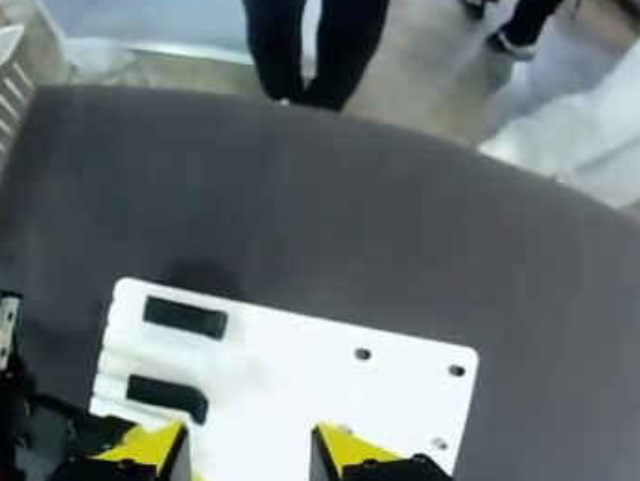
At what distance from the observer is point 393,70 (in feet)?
3.997

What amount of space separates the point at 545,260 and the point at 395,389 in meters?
0.186

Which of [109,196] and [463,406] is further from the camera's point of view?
[109,196]

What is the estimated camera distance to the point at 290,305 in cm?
29.0

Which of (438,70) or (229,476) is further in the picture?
(438,70)

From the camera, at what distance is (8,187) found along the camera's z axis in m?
0.293

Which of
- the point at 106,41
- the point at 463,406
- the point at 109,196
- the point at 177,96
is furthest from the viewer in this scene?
the point at 106,41

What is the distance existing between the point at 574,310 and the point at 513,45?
1.378 meters

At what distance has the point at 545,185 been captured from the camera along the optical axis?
0.343m

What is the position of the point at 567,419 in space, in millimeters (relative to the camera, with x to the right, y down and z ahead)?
(237, 154, 282)

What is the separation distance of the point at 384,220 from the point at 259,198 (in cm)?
10.2

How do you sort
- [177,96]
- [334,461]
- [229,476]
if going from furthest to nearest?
[177,96] > [229,476] > [334,461]

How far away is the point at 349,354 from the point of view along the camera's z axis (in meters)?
0.277

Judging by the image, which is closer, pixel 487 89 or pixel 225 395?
pixel 225 395

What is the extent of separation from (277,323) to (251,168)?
129 millimetres

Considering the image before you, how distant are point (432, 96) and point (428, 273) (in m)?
1.081

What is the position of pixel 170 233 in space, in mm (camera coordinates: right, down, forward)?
(-118, -8, 296)

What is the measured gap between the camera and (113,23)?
1.189 metres

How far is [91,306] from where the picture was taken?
274mm

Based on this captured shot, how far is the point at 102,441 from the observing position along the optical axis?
10.4 centimetres

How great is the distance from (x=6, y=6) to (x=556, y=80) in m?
2.511

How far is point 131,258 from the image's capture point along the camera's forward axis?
0.288m

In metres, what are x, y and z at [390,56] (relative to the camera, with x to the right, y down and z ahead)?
(0.255, -0.639, 1.233)
